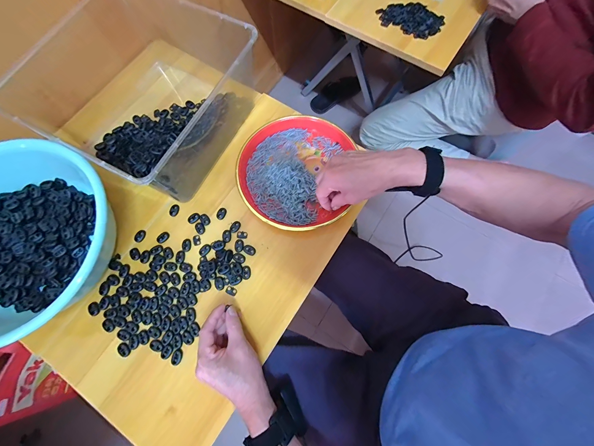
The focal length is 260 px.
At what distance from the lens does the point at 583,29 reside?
0.467m

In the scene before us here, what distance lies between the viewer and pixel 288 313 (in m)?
0.416

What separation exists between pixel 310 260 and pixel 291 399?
0.207 meters

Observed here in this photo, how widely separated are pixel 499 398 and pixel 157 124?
2.023ft

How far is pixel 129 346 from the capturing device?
399 mm

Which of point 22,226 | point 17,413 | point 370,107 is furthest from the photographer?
point 370,107

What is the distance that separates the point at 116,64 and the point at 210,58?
20.2cm

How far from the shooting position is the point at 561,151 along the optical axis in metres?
0.990

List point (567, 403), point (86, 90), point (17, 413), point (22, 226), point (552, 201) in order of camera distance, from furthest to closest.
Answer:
point (17, 413) → point (86, 90) → point (22, 226) → point (552, 201) → point (567, 403)

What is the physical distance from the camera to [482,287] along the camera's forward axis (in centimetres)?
96.3

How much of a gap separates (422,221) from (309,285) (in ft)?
2.412

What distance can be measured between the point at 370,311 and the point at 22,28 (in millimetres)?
703

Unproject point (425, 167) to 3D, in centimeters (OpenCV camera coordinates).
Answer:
(16.5, -7.1, 33.9)

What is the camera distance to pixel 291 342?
45.5cm

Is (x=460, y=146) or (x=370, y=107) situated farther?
(x=370, y=107)

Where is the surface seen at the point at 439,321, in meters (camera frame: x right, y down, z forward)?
(0.235, 0.163, 0.434)

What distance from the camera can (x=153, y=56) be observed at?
546mm

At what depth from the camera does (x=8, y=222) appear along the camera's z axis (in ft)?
1.364

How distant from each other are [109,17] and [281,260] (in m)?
0.536

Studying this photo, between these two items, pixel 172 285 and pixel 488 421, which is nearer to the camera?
pixel 488 421

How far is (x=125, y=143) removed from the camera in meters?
0.477

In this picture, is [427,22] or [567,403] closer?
[567,403]

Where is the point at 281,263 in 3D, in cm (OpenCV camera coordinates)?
(-2.6, 6.8, 43.9)
